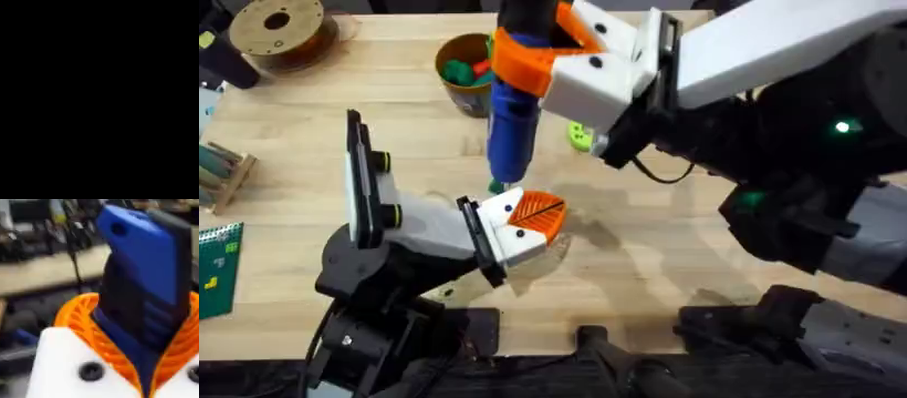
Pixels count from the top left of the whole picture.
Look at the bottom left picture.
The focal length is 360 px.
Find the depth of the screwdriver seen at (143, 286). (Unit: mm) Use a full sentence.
From the viewpoint of this photo, the screwdriver seen at (143, 286) is 161 mm away.
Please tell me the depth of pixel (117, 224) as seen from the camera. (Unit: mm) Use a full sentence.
The depth of pixel (117, 224) is 162 mm.
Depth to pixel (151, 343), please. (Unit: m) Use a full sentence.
The depth of pixel (151, 343) is 0.165 m.
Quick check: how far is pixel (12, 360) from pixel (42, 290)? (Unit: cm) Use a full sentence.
In the real scene, pixel (12, 360) and pixel (42, 290) are separated by 205.4 cm, point to point.
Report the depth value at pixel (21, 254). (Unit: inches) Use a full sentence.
Pixel (21, 254) appears at a camera distance of 138.2 in.
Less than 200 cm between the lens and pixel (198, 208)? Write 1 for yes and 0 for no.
0
